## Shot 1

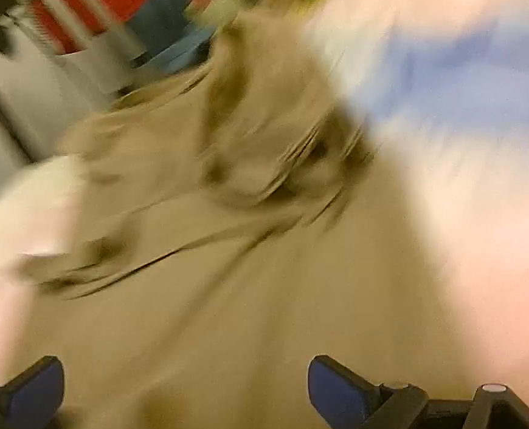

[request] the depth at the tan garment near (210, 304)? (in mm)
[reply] approx. 231 mm
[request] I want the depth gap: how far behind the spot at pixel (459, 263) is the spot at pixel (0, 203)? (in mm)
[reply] approx. 285 mm
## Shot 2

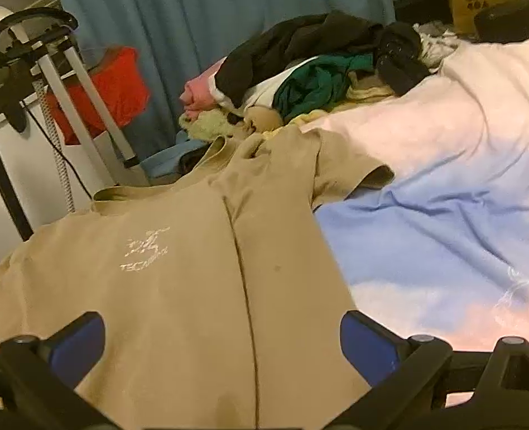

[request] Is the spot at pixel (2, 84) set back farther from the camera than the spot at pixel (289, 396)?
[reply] yes
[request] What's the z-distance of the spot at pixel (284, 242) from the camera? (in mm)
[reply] approx. 350 mm
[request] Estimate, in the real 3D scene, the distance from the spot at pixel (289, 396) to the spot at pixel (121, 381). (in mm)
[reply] approx. 127 mm
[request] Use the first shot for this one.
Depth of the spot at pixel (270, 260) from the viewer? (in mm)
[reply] approx. 239 mm
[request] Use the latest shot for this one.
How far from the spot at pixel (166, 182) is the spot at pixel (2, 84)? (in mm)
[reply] approx. 942 mm
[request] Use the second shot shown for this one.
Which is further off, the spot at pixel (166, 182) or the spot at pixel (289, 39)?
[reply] the spot at pixel (166, 182)
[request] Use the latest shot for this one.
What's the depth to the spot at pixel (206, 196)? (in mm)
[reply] approx. 443 mm
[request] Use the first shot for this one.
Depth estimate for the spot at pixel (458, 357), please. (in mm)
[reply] approx. 172 mm
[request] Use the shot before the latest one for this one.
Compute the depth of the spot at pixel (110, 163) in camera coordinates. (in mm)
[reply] approx. 347 mm
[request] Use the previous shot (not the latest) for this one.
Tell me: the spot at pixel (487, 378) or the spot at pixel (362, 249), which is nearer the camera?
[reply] the spot at pixel (487, 378)
